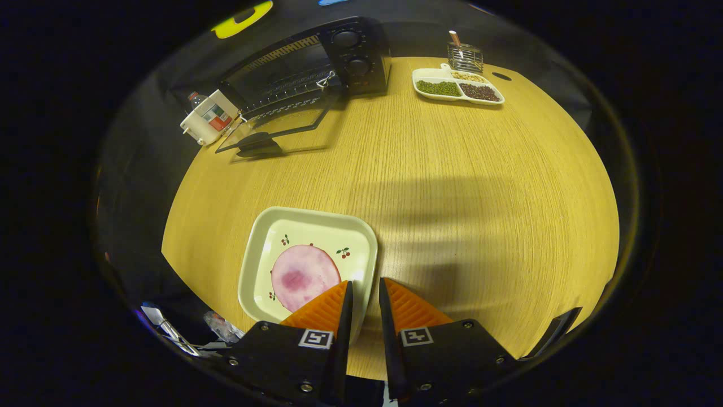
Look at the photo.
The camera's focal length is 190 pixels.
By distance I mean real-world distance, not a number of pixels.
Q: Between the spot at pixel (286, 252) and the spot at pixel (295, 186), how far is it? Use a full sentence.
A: The vector from the spot at pixel (295, 186) to the spot at pixel (286, 252) has a length of 91mm.
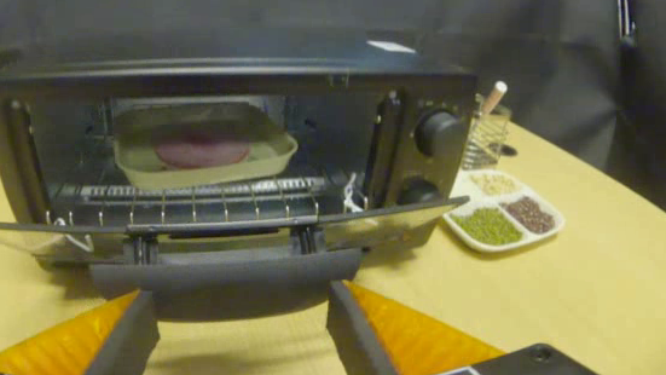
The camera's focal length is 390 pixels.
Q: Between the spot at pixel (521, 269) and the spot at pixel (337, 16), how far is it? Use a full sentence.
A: The vector from the spot at pixel (337, 16) to the spot at pixel (521, 269) has a length of 500mm.
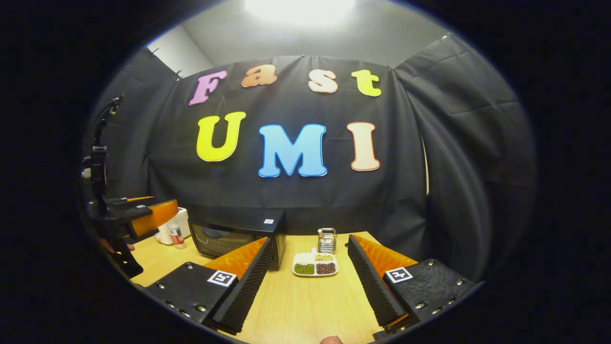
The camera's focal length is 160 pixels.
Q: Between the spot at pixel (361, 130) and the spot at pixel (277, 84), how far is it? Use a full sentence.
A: The vector from the spot at pixel (277, 84) to the spot at pixel (361, 130) has a length of 568mm.
